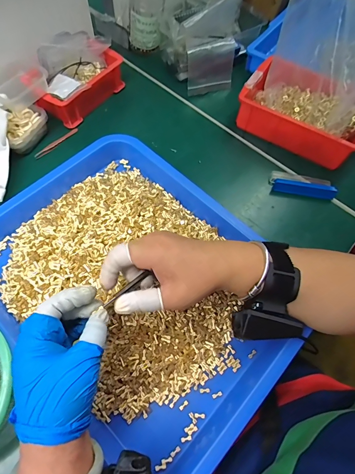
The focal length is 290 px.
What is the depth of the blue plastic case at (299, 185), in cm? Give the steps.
Opposite edges: (269, 180), (337, 192)
True size ≈ 10.6 cm
Apparent size = sqrt((337 - 269)^2 + (192 - 180)^2) = 69 px
Depth = focal length * true size / apparent size = 290 * 10.6 / 69 = 44.6 cm
